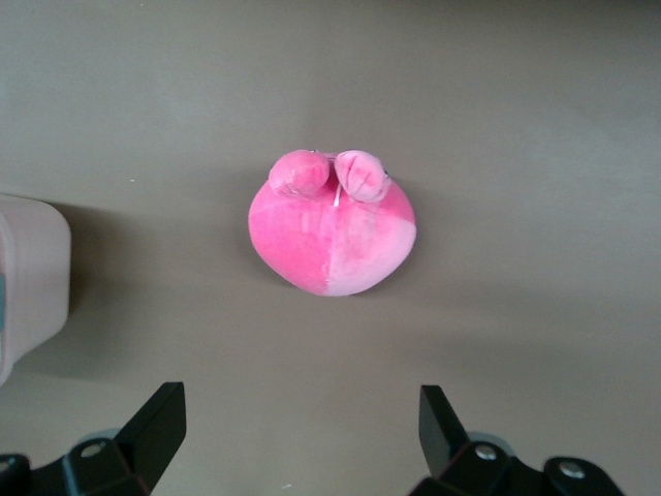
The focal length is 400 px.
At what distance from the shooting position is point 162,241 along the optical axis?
544 millimetres

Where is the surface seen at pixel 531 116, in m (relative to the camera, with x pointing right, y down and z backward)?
(0.244, -0.164, -0.488)

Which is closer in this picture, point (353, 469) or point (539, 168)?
point (539, 168)

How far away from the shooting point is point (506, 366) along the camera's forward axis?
1.773 ft

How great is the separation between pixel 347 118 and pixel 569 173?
0.939 ft

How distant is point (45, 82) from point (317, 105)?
359mm

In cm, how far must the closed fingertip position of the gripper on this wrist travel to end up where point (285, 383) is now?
42.6

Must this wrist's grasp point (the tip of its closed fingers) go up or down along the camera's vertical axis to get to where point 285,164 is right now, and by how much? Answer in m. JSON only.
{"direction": "up", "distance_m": 0.133}

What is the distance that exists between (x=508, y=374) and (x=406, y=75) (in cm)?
41.5

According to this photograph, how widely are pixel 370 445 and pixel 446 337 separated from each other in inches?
7.66

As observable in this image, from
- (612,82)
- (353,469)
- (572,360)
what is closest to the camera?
(612,82)

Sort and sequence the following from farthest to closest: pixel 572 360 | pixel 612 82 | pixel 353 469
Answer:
pixel 353 469
pixel 572 360
pixel 612 82

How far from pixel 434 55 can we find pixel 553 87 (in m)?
0.149

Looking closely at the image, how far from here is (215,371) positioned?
1.869 ft

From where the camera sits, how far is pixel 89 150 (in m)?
0.530

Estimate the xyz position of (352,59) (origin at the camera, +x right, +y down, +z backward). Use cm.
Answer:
(2.4, -23.5, -49.1)

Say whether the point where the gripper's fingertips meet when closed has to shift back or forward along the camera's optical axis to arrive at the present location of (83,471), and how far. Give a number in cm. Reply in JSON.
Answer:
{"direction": "back", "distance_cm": 6.4}

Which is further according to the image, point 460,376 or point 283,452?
point 283,452

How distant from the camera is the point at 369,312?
0.541 meters

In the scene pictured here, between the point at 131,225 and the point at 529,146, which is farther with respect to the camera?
the point at 131,225

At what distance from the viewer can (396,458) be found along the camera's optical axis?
57.3cm

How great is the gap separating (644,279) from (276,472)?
0.574 m

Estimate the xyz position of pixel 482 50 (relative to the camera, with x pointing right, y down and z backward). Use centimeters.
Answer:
(18.1, -24.1, -48.0)

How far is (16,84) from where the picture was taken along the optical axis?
52.1 centimetres

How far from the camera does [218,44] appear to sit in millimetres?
498

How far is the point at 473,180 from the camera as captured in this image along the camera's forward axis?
505 mm

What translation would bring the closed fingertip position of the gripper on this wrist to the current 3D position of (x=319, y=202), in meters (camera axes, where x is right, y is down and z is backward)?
(-0.002, -0.106, -0.224)
